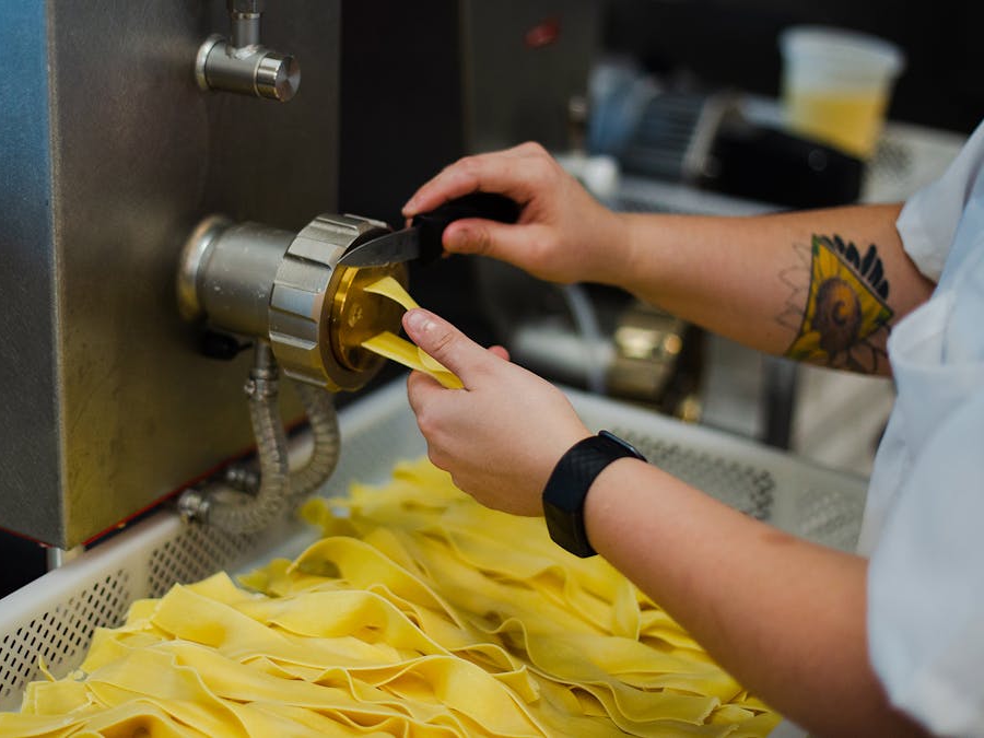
the pasta strip emerging from die @ 402,346 or the black smartwatch @ 577,488 farther away	The pasta strip emerging from die
width across the plastic cup @ 838,85	13.5 cm
